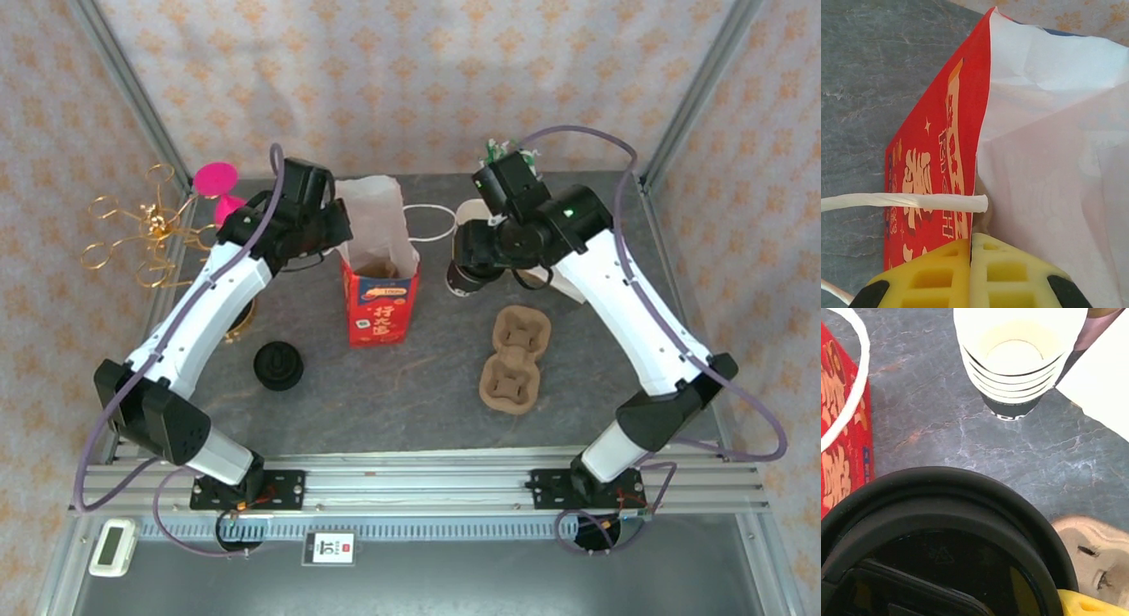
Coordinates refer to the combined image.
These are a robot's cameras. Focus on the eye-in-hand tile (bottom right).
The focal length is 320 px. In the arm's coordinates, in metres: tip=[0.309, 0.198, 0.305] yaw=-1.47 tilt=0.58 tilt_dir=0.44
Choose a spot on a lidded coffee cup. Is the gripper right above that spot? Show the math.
Lidded coffee cup: pixel (935, 540)
Where the gripper would land: (939, 607)
Gap right in the image ≈ 0.002 m
Gap up in the image ≈ 0.021 m
Image right, in the arm's axes = (cos(yaw), sin(yaw)) = (cos(-1.47), sin(-1.47)) = (0.101, -0.995)
Image up, in the arm's axes = (-sin(yaw), cos(yaw)) = (0.995, 0.101)
Move = gap right × image right + gap up × image up = 0.002 × (0.101, -0.995) + 0.021 × (0.995, 0.101) = (0.021, 0.000) m
Goal = tip + move = (0.309, 0.198) + (0.021, 0.000) = (0.330, 0.198) m
Distance to move = √(0.021² + 0.000²) = 0.021 m
Lined up (within 0.02 m)? 0.021 ≥ 0.02, so no
